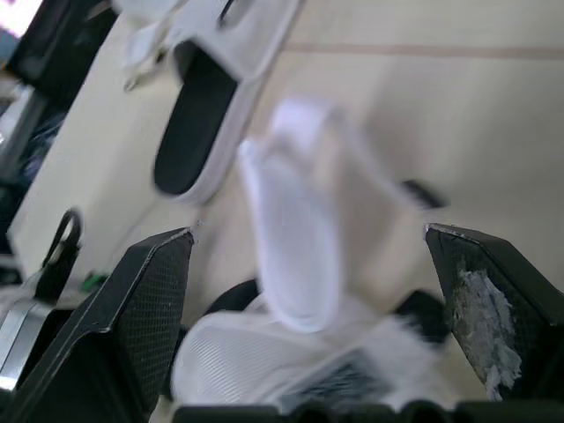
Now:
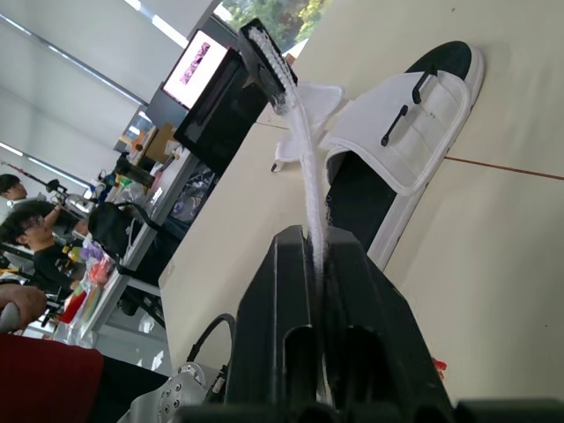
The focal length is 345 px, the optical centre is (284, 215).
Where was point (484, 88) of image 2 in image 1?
out of view
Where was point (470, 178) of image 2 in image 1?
[302, 60]
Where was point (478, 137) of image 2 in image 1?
[309, 25]
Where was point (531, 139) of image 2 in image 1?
[347, 20]
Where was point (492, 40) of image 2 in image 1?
out of view
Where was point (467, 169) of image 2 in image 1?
[300, 53]
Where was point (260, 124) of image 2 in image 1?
[111, 45]
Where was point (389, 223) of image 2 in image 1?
[235, 108]
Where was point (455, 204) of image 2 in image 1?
[291, 84]
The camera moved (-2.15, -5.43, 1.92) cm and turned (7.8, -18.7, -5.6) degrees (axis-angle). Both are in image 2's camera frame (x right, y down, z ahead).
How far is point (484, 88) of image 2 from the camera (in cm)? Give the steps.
Same point in image 1: out of view, so can't triangulate
Depth by eye ~ 28.2 cm
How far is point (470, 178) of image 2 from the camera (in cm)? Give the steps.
Same point in image 1: (302, 60)
Lens distortion: small
Corrected for the turn = (302, 60) rotated by (-7.8, 18.7, 5.6) degrees = (431, 112)
Disparity in y = 112 - 178 = -66 px
Pixels from centre = 112 - 215 = -103 px
Depth = (focal length * move down - pixels from centre * move ahead) / disparity = (345 * (-5.43) - (-103) * 1.92) / (-66) = (-1873.35 - (-197.76)) / (-66) = -1675.59 / (-66) = 25.4 cm
